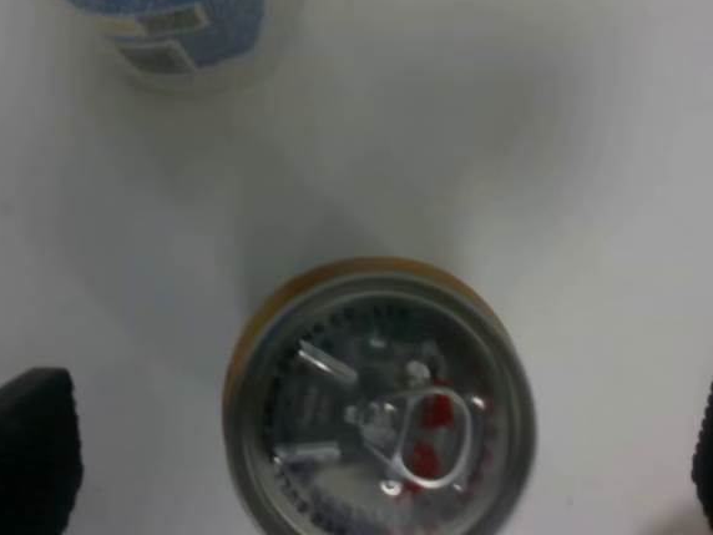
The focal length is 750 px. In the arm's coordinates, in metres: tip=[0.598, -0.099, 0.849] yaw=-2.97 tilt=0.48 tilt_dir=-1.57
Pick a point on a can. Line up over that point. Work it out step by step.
Can: at (380, 415)
Going straight down, the gripper lands at: (384, 411)
Offset right in the picture ≈ 0.000 m
Offset up in the picture ≈ -0.001 m
Picture right, in the arm's axes = (cos(yaw), sin(yaw)) = (cos(-2.97), sin(-2.97)) = (-0.985, -0.171)
Picture up, in the arm's axes = (-sin(yaw), cos(yaw)) = (0.171, -0.985)
Move = offset right * picture right + offset up * picture up = 0.000 * (-0.985, -0.171) + (-0.001) * (0.171, -0.985) = (0.000, 0.001) m
Target = tip + move = (0.598, -0.099) + (0.000, 0.001) = (0.598, -0.098) m
Distance to move = sqrt(0.000^2 + 0.001^2) = 0.001 m
Already lined up (within 0.02 m)? 0.001 < 0.02, so yes
